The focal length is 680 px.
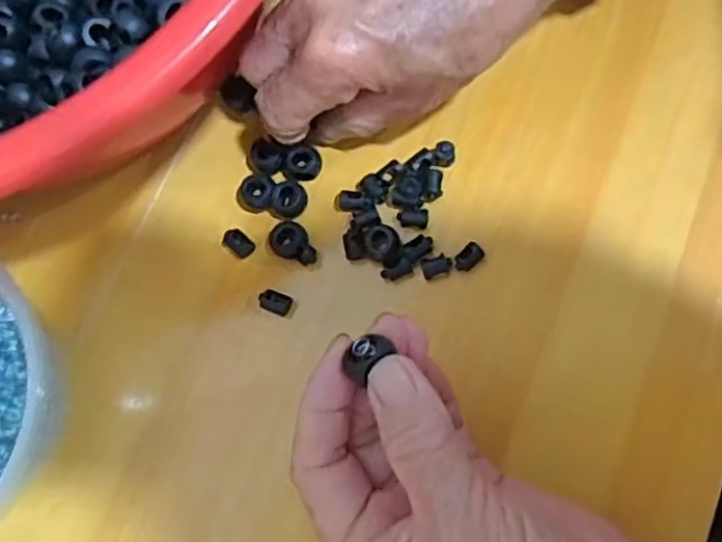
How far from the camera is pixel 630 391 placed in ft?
0.985

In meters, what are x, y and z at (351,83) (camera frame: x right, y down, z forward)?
(-0.003, -0.074, 0.273)

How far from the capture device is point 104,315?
350 mm

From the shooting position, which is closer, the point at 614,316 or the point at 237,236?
the point at 614,316

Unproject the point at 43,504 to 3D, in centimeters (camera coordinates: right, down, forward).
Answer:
(-13.6, 10.2, 32.8)

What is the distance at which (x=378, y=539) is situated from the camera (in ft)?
0.752

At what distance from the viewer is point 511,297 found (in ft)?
1.045

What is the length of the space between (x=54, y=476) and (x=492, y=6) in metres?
0.277

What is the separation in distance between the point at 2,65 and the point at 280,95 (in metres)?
0.145

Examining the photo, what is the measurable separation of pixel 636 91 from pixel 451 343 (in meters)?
0.155

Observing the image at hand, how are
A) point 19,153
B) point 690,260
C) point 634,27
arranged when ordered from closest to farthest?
point 19,153
point 690,260
point 634,27

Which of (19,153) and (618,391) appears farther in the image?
(618,391)

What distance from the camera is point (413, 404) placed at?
22.4 cm

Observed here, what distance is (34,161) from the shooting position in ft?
0.801

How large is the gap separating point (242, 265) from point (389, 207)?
76 millimetres

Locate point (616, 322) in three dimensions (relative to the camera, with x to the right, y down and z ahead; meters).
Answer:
(0.119, 0.024, 0.305)

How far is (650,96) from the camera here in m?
0.321

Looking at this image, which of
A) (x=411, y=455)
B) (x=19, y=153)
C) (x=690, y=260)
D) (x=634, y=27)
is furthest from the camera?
(x=634, y=27)

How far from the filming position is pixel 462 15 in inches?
10.34

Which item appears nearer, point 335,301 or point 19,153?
point 19,153

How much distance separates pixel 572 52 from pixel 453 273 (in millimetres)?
131

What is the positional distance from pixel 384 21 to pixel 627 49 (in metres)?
0.145

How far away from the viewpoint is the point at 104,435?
335 mm
